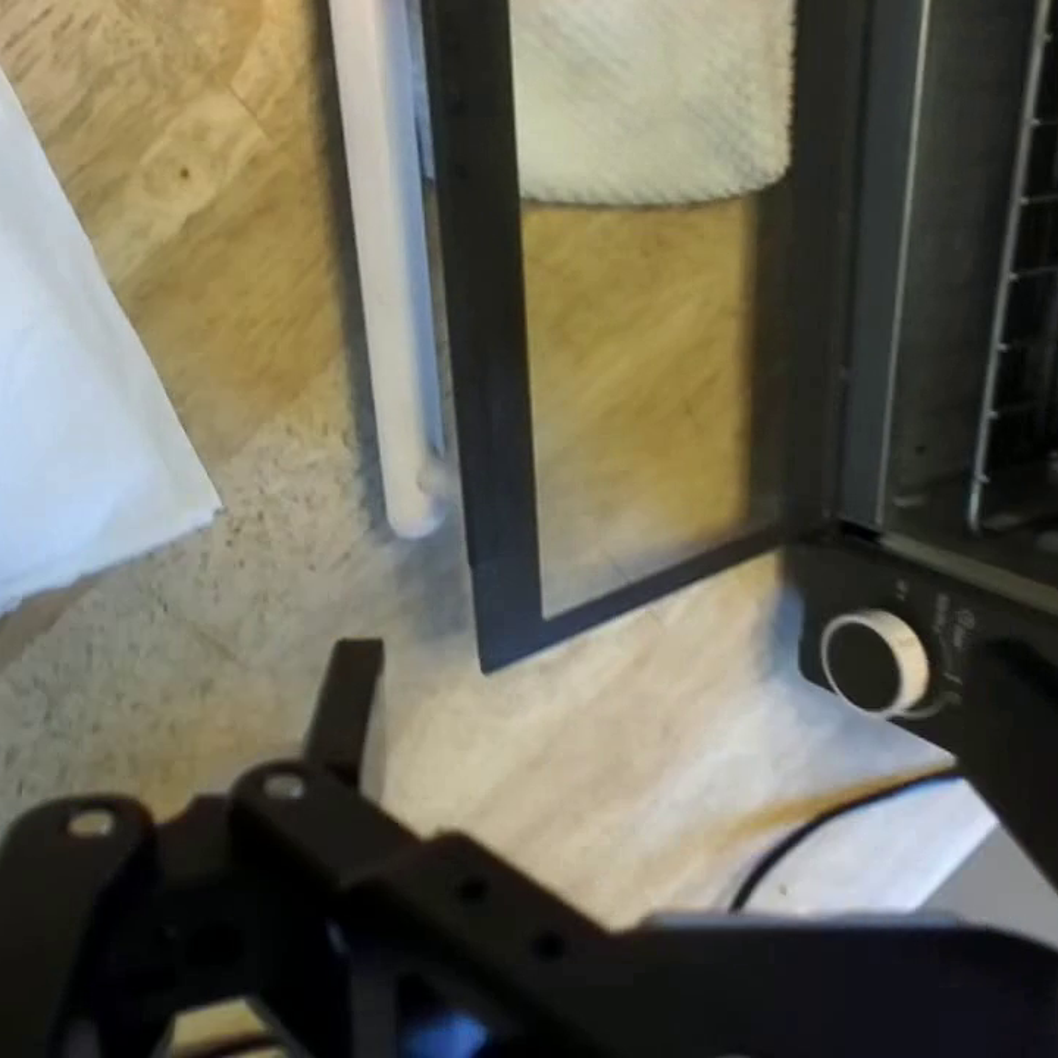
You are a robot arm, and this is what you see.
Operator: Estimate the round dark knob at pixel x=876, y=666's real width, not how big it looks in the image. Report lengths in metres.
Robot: 0.041
